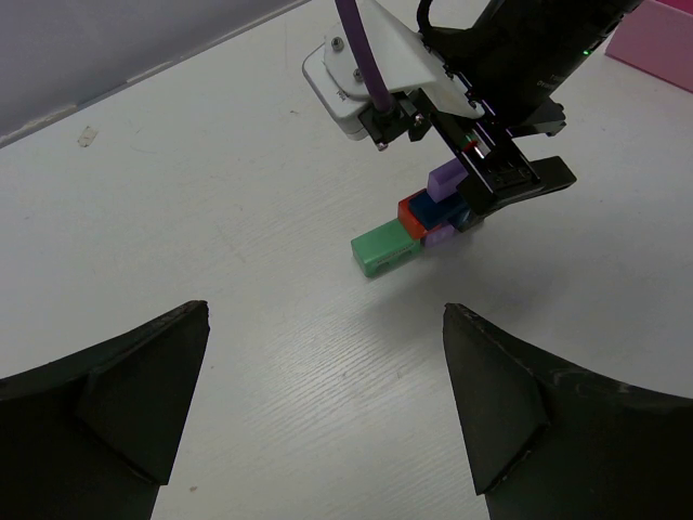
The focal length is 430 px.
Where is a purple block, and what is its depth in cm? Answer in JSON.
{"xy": [444, 179], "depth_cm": 33.1}
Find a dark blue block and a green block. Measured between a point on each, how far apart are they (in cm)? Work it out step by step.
Dark blue block: pixel (431, 213), depth ≈ 35.4 cm
Green block: pixel (381, 249), depth ≈ 39.6 cm
Offset in the image plane ≈ 4.7 cm
Depth offset = 39.6 − 35.4 = 4.2 cm
Total distance = √(offset in the image plane² + depth offset²) = √(4.7² + 4.2²) = 6.3 cm
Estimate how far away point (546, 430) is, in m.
0.075
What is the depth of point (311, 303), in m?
0.412
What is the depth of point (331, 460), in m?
0.355
